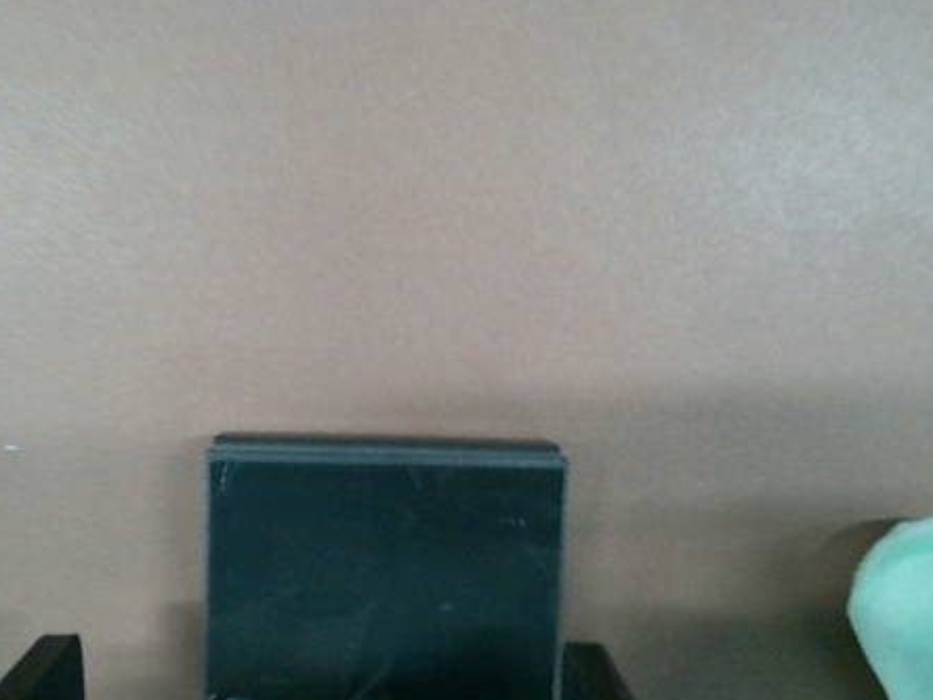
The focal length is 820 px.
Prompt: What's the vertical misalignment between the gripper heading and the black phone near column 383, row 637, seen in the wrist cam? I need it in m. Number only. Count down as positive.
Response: -0.006

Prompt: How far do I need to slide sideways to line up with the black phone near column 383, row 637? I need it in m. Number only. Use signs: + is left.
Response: -0.011

